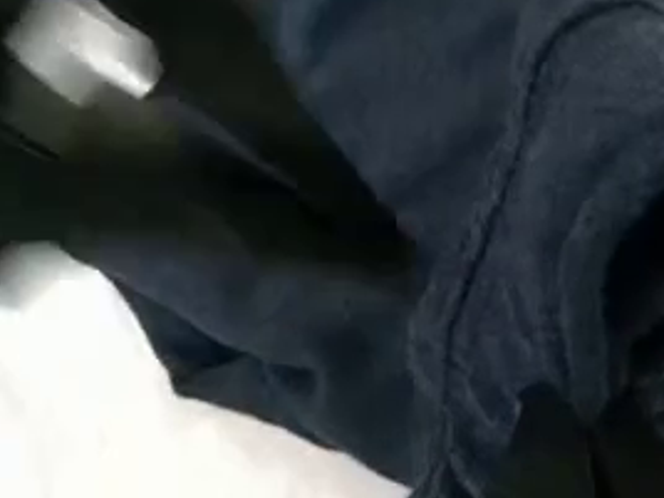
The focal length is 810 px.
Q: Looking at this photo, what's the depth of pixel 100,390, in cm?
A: About 32.8 cm
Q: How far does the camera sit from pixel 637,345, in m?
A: About 0.101 m
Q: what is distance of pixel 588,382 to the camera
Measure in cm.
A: About 9.6 cm
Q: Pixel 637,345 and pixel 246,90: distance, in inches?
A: About 3.3 in
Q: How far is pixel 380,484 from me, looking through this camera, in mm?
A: About 255 mm
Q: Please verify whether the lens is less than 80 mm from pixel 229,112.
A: No
